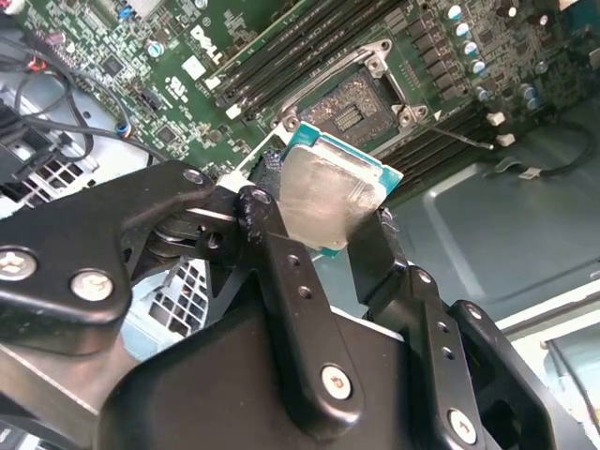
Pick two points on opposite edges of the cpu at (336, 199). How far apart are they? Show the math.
True size: about 3.9 cm
Edge pixels: (281, 169), (366, 216)
Size in pixels = sqrt((366 - 281)^2 + (216 - 169)^2) = 97 px
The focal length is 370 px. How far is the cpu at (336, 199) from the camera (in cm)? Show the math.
Distance from the camera = focal length * true size / size in pixels = 370 * 3.9 / 97 = 14.9 cm
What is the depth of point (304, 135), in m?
0.133
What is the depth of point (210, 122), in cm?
28.3
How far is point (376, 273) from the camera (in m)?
0.130
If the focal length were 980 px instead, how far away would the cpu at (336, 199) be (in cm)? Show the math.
Distance from the camera = focal length * true size / size in pixels = 980 * 3.9 / 97 = 39.4 cm
